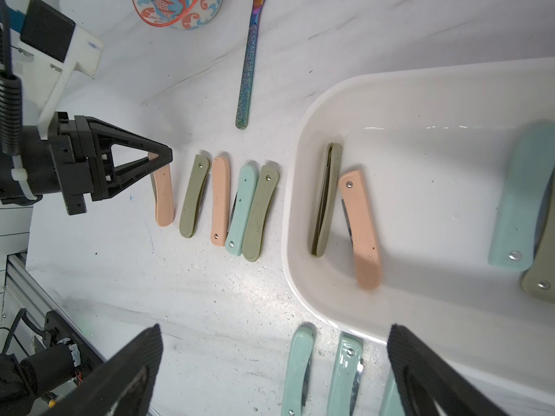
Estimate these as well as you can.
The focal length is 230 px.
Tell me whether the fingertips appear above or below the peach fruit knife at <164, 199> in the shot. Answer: Below.
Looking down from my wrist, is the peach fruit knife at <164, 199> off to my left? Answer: Yes.
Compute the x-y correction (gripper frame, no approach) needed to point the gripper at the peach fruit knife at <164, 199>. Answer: Left: 0.150 metres / down: 0.043 metres.
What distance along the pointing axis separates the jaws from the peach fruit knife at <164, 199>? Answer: 0.224 metres.
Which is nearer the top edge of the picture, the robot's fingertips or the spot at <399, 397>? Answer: The robot's fingertips.
